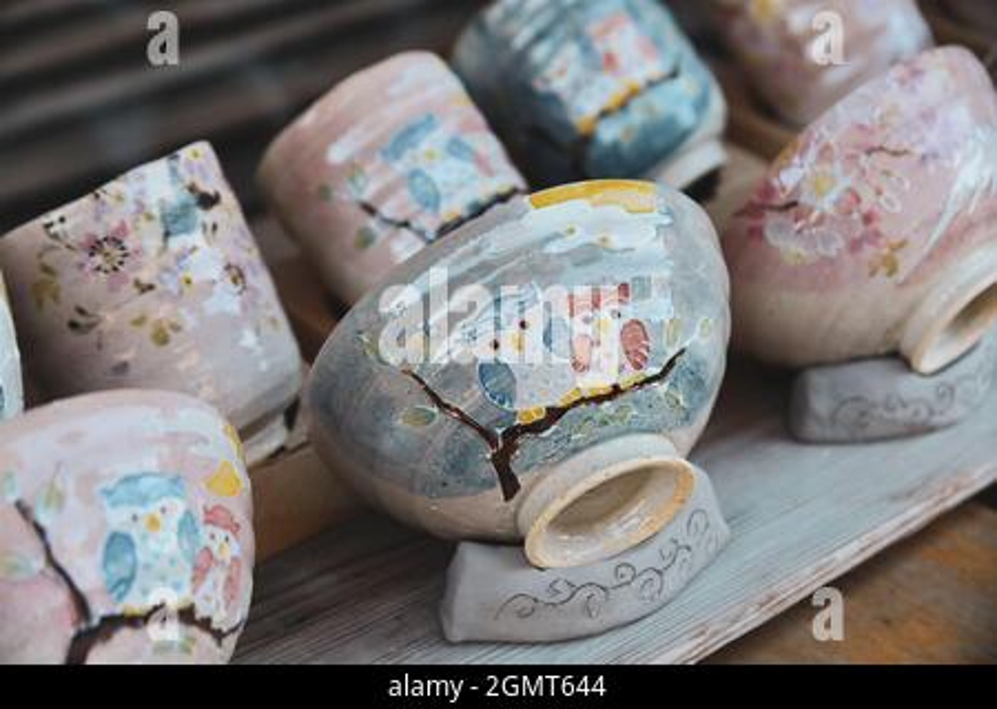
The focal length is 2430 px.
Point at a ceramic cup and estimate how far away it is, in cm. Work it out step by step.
Pixel: (532, 373)
Opposite edges: (346, 475), (723, 266)
Size in the image = sqrt((723 - 346)^2 + (475 - 266)^2) = 431 px
Physical size: about 11.9 cm
Depth = focal length * physical size / size in the image = 2430 * 11.9 / 431 = 67.1 cm
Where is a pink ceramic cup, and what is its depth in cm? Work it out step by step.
Pixel: (384, 169)
Opposite edges: (291, 233), (477, 109)
Size in the image = sqrt((477 - 291)^2 + (233 - 109)^2) = 224 px
Physical size: about 7.2 cm
Depth = focal length * physical size / size in the image = 2430 * 7.2 / 224 = 78.1 cm
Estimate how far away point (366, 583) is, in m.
0.735
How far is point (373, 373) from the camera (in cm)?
66.4
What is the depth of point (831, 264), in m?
0.748
